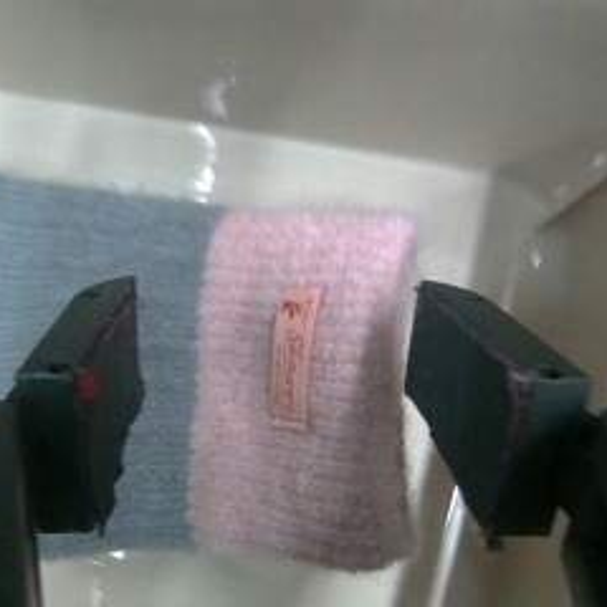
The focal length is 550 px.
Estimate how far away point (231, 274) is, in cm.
13.6
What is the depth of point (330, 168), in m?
0.17
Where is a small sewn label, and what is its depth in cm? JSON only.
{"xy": [297, 312], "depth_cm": 12.3}
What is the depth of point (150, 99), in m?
0.17
